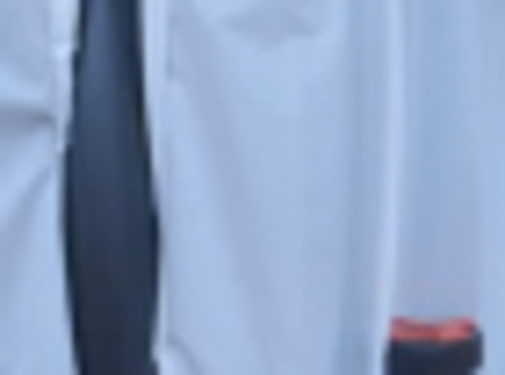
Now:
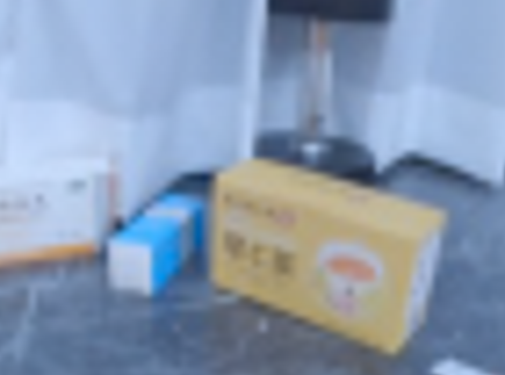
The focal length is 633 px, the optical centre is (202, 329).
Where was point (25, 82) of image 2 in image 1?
out of view
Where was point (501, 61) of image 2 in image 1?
out of view
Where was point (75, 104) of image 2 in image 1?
out of view
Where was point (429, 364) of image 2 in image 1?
out of view
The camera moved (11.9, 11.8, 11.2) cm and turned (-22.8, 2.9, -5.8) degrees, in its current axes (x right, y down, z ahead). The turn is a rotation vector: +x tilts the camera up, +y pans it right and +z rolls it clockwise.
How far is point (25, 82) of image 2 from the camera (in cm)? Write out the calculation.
Match in image 1: out of view, so can't triangulate
Depth by eye ~ 54.4 cm
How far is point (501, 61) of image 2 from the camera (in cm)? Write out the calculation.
Match in image 1: out of view, so can't triangulate
Depth by eye ~ 73.3 cm
